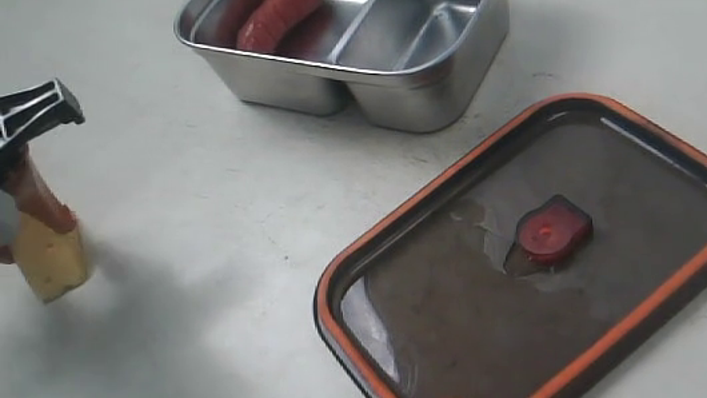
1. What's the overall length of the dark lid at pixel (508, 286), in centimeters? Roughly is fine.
around 22 centimeters
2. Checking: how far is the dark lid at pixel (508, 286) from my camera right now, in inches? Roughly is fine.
Roughly 14 inches.
